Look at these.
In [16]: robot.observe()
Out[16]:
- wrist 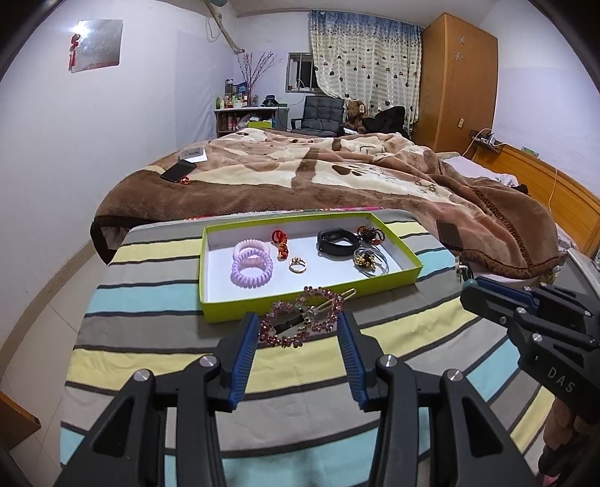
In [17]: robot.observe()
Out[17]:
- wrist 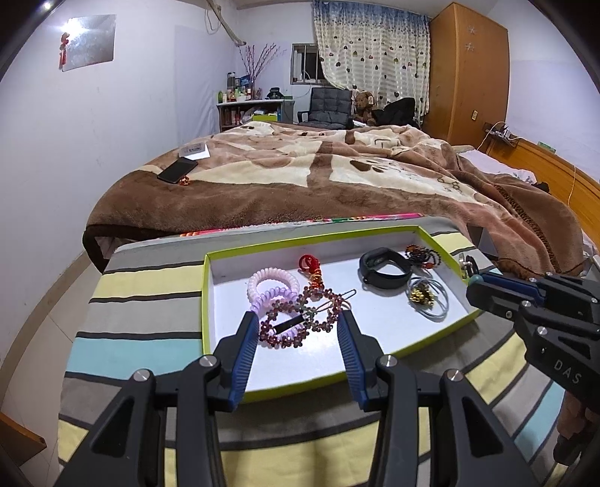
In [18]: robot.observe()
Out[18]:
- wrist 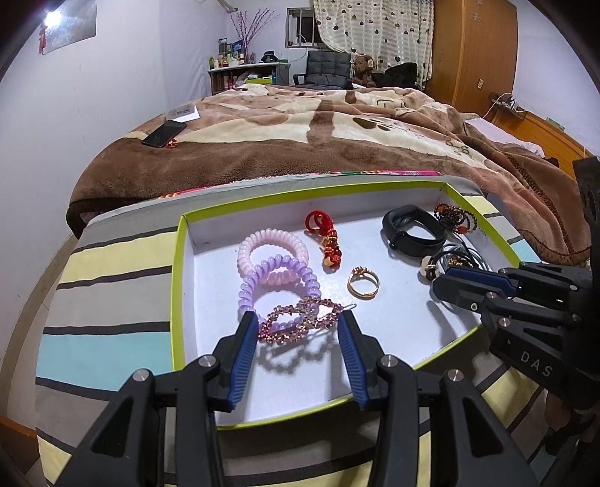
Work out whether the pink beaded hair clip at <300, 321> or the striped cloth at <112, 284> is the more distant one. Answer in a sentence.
The striped cloth, it's more distant.
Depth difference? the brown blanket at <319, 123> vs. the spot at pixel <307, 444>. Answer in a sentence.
The brown blanket at <319, 123> is 52.8 centimetres farther back.
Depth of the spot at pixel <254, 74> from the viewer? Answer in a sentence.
I'd say 171.0 centimetres.
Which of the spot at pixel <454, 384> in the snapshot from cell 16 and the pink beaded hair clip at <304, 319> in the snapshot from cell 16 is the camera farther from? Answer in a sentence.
The pink beaded hair clip at <304, 319> in the snapshot from cell 16 is more distant.
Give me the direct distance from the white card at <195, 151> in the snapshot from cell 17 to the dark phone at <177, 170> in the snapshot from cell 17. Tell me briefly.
Just about 15.1 centimetres.
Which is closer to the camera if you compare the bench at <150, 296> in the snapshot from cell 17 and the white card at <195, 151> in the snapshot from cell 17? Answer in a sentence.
The bench is in front.
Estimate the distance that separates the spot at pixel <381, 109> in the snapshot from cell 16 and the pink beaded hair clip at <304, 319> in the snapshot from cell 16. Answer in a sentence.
I get 276.6 centimetres.
